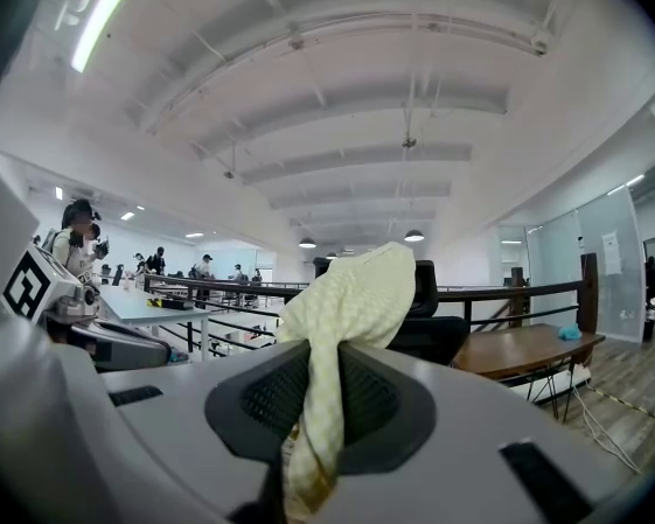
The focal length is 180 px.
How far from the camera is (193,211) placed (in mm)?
3516

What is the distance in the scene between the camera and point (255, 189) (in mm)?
4756

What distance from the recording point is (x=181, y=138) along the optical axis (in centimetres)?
240.5

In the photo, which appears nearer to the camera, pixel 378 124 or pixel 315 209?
pixel 378 124

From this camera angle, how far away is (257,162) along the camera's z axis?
359.8 centimetres

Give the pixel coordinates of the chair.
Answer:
(431, 330)

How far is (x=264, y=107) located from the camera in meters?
2.19

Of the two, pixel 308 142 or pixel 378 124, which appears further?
pixel 308 142

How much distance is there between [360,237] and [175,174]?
233.07 inches

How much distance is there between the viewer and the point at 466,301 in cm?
109.1

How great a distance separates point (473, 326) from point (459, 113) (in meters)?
3.09

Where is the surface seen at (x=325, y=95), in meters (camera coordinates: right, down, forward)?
(-0.035, -2.478, 2.014)

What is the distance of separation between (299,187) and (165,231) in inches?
166.12

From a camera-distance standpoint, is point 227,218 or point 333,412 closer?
point 333,412

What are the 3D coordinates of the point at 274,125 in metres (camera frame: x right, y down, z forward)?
(-0.924, -2.387, 2.544)

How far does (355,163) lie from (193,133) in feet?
11.01

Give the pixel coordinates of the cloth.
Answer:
(346,299)

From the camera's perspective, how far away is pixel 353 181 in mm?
4235

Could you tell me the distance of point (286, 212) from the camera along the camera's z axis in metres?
5.73
